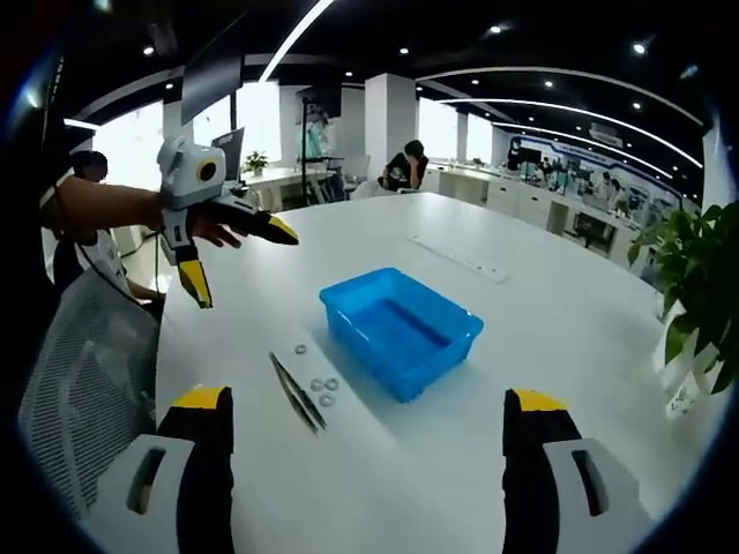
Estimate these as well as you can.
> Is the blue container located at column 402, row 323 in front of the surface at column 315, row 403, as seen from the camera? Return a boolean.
false
